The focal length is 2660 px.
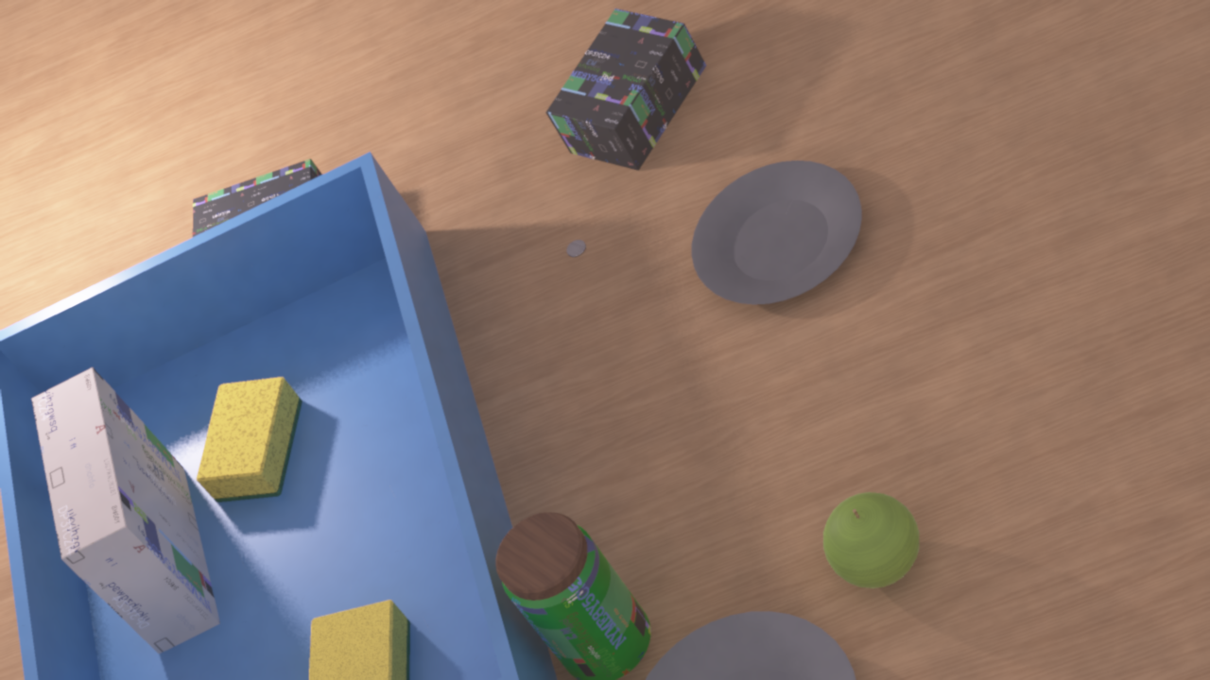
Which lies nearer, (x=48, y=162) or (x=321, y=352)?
(x=321, y=352)

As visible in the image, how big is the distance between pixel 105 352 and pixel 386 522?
36.1 cm

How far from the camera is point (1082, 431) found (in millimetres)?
2077

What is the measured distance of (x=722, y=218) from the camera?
7.642 feet

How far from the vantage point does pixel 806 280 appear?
2.251 meters

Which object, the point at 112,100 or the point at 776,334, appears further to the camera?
the point at 112,100

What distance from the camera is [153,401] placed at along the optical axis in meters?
2.473

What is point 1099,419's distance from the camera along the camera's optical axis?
2077mm

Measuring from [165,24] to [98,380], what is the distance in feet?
2.053

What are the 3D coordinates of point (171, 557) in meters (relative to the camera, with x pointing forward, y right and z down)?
(2.243, -0.365, 0.184)

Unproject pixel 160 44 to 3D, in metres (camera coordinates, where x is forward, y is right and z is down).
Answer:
(2.778, -0.464, -0.308)

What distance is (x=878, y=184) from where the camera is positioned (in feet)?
7.548

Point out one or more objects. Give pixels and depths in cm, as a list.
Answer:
- sponge (250,440): 234.4 cm
- plate (776,232): 230.7 cm

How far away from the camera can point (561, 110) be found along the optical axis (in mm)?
2409

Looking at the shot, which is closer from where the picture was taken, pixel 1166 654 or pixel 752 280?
pixel 1166 654

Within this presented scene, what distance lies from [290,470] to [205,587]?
13.4cm

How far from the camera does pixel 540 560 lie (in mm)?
2012

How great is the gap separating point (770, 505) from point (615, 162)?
425 millimetres
